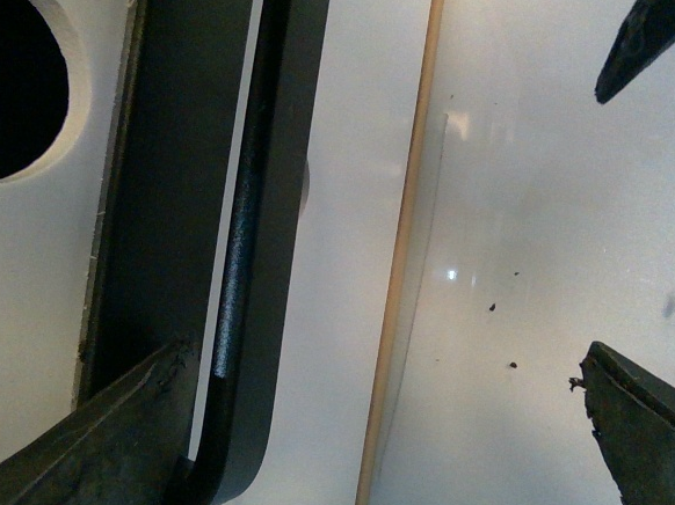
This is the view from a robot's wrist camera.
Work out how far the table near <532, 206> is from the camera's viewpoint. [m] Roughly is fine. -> The camera is 0.22 metres from the table near <532, 206>.
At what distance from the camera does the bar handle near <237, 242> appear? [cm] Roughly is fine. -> It's roughly 8 centimetres from the lens.
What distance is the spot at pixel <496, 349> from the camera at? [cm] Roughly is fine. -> The camera is 22 centimetres from the spot at pixel <496, 349>.
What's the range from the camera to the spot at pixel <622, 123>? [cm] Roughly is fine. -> Looks like 20 centimetres.
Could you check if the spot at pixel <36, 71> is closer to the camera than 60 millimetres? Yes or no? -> no
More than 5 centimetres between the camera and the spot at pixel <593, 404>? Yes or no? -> yes
